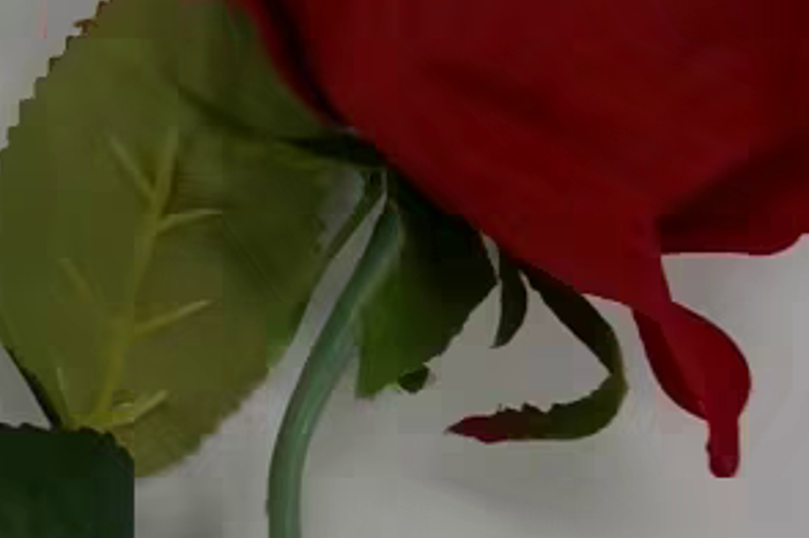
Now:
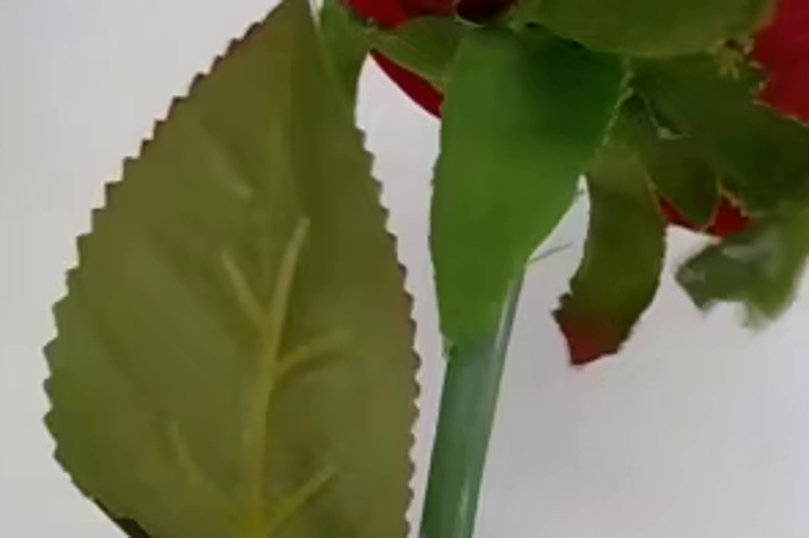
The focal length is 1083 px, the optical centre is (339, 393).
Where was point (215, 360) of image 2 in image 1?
moved
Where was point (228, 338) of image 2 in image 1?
moved
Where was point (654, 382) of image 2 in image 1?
out of view
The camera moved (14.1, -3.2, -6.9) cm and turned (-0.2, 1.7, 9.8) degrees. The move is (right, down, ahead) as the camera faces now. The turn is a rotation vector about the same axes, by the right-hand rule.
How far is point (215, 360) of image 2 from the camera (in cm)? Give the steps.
Match in image 1: it moved, so can't triangulate
Depth ≈ 9.0 cm
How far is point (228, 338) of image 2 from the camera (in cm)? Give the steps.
Match in image 1: it moved, so can't triangulate
Depth ≈ 9.0 cm
